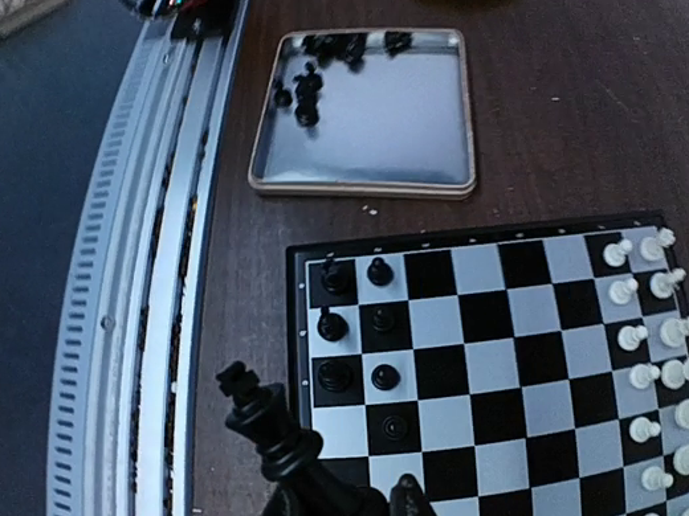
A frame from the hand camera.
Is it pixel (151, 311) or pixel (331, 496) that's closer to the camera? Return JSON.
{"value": "pixel (331, 496)"}
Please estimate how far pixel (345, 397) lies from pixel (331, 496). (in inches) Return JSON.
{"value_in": 7.3}
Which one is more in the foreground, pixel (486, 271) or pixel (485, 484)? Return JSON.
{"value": "pixel (485, 484)"}
